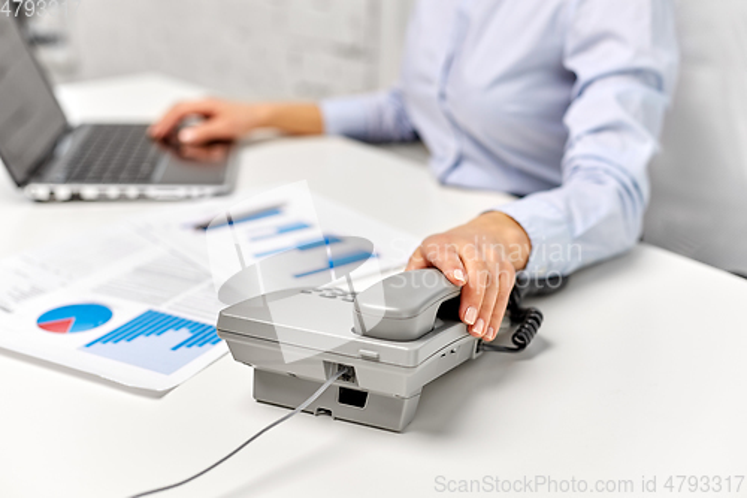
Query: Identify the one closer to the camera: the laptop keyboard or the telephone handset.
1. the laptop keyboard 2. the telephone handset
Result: 2
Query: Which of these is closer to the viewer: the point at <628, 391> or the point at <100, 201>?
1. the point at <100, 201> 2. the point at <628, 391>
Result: 2
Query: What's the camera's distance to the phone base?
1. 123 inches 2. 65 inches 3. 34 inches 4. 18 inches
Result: 3
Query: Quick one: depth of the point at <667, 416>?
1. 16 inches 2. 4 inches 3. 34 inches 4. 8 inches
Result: 3
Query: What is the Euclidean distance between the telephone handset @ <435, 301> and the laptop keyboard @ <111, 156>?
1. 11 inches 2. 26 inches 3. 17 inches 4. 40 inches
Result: 2
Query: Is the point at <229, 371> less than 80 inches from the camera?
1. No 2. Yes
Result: 2
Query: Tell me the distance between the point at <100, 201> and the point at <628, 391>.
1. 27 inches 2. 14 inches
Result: 1
